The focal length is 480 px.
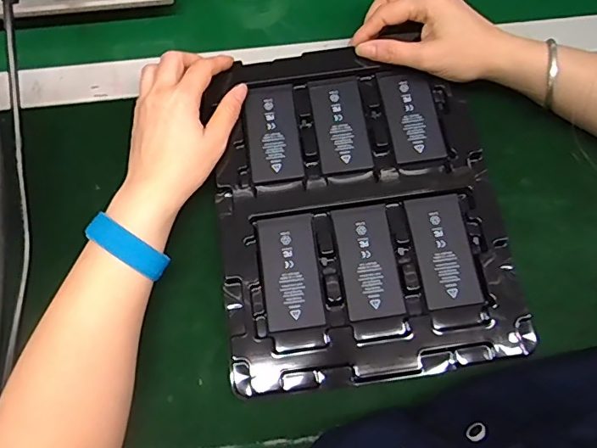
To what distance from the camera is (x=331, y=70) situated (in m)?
0.422

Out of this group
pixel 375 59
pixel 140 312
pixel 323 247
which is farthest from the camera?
pixel 375 59

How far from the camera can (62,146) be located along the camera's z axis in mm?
423

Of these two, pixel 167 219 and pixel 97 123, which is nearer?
pixel 167 219

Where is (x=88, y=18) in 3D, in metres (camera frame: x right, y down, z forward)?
(-0.194, -0.190, 0.448)

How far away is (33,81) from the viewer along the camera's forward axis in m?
0.434

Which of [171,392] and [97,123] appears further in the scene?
[97,123]

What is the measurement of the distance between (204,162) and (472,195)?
0.214 meters

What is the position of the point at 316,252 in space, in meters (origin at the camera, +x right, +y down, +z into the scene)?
(0.014, 0.022, 0.374)

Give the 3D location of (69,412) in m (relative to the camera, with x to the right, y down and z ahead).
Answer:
(-0.141, 0.116, 0.299)

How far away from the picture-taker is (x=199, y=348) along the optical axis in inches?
14.36

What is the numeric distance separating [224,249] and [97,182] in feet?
0.425

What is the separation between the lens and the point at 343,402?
13.70 inches

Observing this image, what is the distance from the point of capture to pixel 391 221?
0.381m

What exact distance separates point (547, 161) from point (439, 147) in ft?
0.312

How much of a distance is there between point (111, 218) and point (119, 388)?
0.116 meters

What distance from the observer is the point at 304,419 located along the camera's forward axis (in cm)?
34.7

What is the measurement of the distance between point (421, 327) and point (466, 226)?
0.291 feet

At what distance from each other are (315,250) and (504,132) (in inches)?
7.72

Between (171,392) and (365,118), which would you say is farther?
(365,118)

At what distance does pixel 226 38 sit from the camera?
1.706 feet

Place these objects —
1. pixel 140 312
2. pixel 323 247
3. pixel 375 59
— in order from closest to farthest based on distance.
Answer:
pixel 140 312
pixel 323 247
pixel 375 59

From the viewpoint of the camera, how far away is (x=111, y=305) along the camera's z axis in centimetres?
32.6
